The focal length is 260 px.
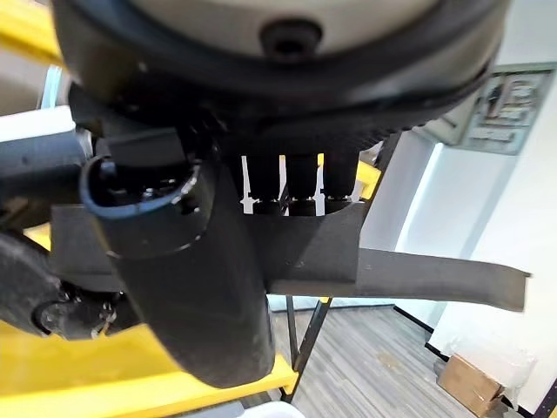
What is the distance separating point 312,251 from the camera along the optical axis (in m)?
0.086

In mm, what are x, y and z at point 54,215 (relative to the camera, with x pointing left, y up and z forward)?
(91, 1, 108)

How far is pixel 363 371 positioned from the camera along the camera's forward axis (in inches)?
51.59

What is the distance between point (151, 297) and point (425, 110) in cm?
7.5

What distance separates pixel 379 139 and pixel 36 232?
0.235 meters

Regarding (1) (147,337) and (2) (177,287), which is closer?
(2) (177,287)

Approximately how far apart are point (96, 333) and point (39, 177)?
0.090 meters

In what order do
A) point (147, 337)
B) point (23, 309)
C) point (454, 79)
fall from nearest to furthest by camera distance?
point (454, 79), point (23, 309), point (147, 337)

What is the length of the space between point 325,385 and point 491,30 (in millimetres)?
1341

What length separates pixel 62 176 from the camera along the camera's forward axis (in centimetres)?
13.4

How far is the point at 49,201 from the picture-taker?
0.141m

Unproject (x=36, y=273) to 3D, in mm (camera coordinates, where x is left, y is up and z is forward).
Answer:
(125, -29, 136)

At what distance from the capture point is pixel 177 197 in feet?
0.182

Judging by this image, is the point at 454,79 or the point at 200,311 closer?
the point at 454,79

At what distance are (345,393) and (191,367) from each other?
4.303 ft

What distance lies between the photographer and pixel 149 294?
0.064m

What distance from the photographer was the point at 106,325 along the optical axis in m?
0.155

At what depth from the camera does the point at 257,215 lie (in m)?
0.083

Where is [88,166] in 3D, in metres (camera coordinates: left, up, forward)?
(0.043, 0.012, 0.060)

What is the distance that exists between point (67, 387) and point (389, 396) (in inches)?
48.78

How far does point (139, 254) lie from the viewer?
0.059 meters

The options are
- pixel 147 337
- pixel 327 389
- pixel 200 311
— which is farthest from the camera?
pixel 327 389

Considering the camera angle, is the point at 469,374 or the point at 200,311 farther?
the point at 469,374
